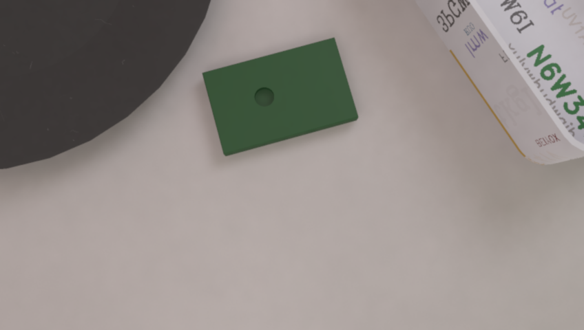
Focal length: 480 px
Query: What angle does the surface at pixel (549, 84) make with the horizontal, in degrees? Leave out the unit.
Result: 0
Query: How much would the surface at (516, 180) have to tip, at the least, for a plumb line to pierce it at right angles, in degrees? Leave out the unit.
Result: 0
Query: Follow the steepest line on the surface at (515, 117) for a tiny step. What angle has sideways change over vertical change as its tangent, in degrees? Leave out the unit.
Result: 0
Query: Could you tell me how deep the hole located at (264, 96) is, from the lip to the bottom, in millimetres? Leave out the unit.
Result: 4
